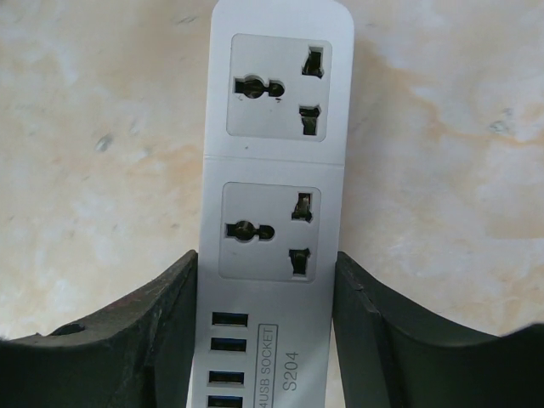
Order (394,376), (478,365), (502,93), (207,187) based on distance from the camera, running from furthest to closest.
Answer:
(502,93)
(207,187)
(394,376)
(478,365)

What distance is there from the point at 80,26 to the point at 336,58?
0.378 feet

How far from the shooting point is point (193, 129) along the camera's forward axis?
163 millimetres

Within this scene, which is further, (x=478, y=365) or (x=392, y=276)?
(x=392, y=276)

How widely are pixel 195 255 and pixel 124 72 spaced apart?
90 millimetres

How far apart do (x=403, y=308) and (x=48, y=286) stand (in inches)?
6.68

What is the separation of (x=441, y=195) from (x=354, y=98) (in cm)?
5.6

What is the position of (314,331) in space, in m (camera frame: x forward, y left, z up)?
(0.131, -0.015, -0.046)

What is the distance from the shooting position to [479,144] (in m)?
0.152

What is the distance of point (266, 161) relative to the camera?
0.412 ft

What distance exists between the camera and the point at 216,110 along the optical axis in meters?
0.124

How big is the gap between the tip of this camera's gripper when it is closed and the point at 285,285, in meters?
0.021

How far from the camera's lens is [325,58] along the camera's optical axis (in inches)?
4.84

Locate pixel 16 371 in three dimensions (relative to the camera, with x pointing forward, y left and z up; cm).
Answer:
(4.4, 3.0, -2.0)

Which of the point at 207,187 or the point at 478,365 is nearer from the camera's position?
the point at 478,365

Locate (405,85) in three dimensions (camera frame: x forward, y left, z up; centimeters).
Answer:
(15.2, -5.6, 4.9)

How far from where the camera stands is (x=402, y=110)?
15.3 cm

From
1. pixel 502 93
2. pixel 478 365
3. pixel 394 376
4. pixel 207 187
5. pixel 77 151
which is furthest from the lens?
pixel 77 151

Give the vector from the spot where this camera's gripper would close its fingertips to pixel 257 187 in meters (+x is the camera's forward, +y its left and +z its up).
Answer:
(-0.023, 0.004, 0.027)

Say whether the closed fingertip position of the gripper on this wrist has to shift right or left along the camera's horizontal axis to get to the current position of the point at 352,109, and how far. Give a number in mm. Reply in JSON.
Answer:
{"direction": "right", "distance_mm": 35}

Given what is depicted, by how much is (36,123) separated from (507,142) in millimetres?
208

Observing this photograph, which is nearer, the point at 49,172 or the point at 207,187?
the point at 207,187

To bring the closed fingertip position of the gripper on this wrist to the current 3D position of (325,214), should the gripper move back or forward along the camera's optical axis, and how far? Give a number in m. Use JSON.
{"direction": "back", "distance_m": 0.021}

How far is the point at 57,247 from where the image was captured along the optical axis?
0.177 metres

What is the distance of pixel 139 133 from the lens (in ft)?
0.543

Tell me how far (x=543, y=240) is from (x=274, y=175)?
4.85 inches

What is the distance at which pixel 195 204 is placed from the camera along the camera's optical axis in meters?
0.168
